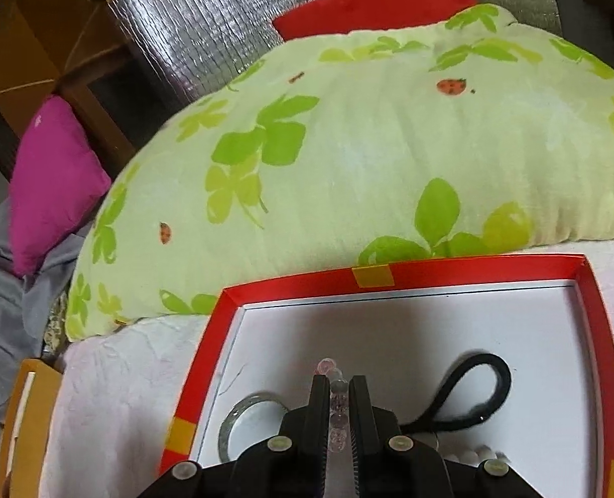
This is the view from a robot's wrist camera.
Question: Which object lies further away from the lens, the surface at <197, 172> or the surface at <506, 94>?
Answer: the surface at <197, 172>

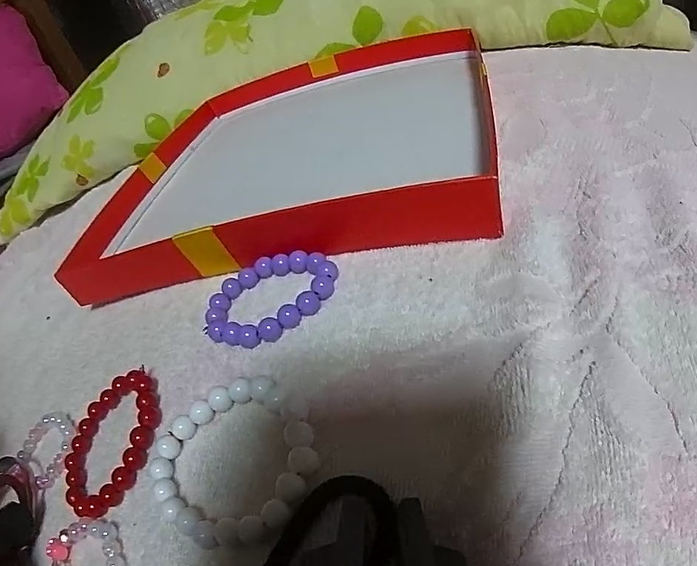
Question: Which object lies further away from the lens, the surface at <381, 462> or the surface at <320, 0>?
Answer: the surface at <320, 0>

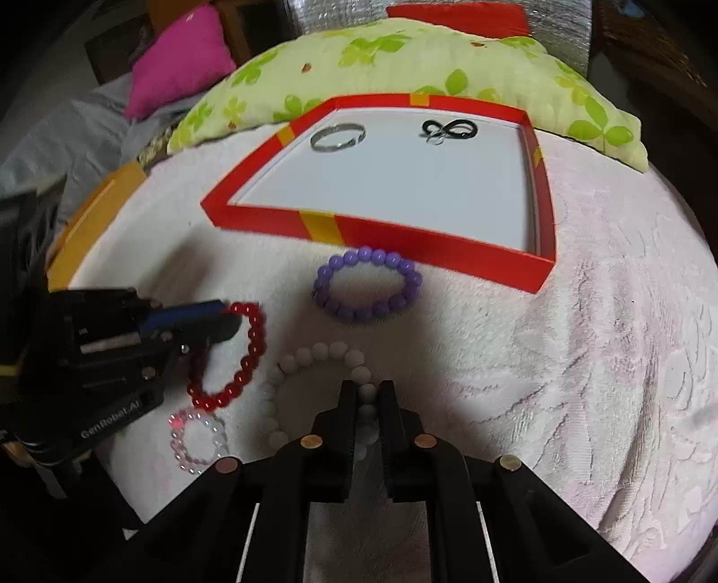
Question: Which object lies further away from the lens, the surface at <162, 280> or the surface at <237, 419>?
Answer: the surface at <162, 280>

